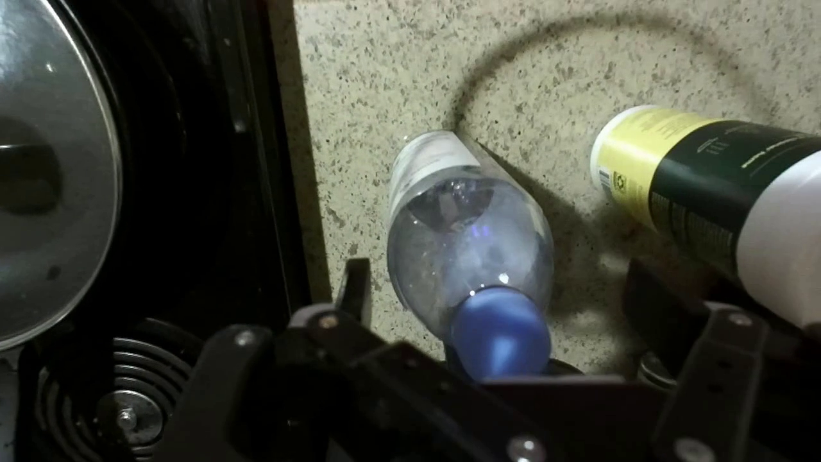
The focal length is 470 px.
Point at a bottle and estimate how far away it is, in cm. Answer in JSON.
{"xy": [469, 230], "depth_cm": 18.8}
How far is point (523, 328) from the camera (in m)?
0.160
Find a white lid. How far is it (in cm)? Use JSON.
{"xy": [779, 239], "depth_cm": 19.5}
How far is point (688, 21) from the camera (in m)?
0.357
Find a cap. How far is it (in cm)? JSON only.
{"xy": [500, 334], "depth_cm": 15.9}
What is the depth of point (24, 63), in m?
0.250
